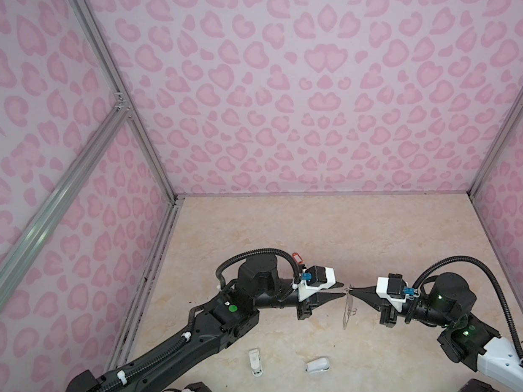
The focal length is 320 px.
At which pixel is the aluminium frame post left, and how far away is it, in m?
(81, 1), 0.740 m
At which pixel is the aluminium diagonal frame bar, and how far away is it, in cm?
(36, 223), 63.7 cm
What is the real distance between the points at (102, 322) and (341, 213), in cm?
81.8
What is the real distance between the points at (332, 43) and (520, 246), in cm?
85.2
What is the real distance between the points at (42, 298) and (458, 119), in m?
1.220
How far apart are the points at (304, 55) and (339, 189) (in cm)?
51.8
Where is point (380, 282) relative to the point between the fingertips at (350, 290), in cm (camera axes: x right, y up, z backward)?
4.2, 3.6, 9.7
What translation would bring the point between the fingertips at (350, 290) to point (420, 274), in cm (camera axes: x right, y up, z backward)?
10.8, 5.4, 11.9
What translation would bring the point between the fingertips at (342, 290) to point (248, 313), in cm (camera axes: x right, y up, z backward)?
-18.1, -1.9, 10.9
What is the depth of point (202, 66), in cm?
89.5
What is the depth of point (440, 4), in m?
0.783
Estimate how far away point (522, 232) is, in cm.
100.5
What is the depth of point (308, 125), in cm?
103.3
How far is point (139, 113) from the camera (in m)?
0.985
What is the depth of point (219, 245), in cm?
108.2
